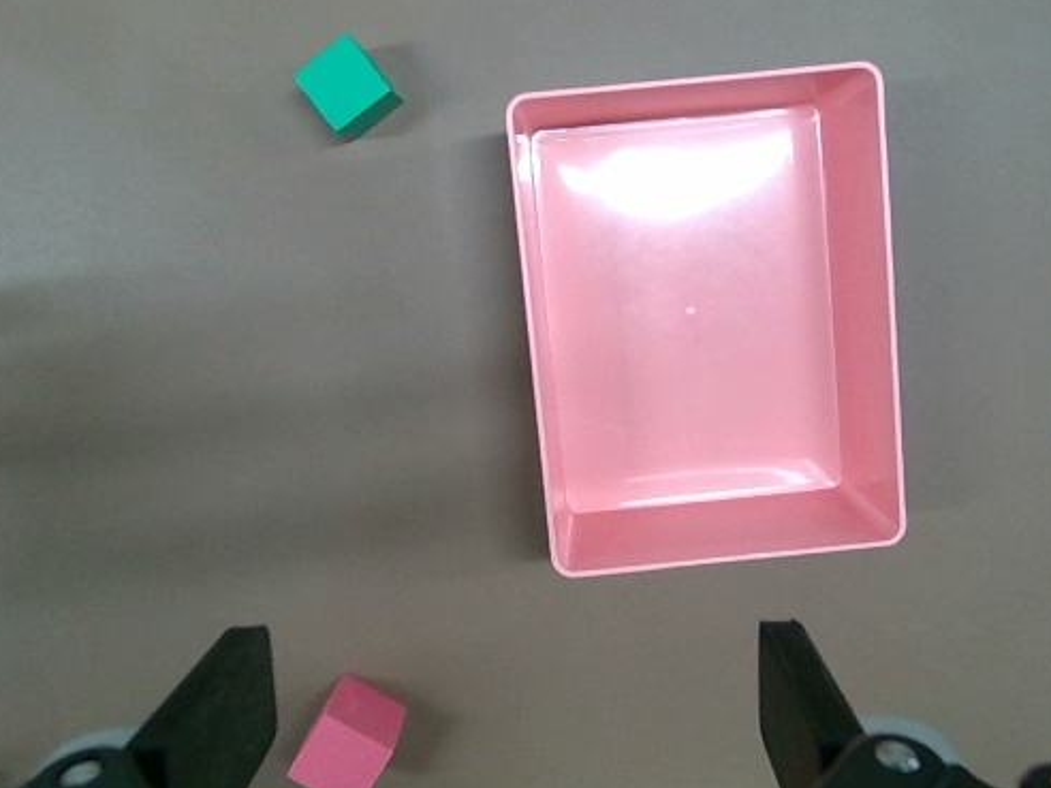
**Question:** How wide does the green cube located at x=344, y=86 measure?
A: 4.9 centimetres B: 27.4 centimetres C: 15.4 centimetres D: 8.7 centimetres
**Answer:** A

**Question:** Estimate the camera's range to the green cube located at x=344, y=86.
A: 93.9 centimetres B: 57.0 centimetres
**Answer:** B

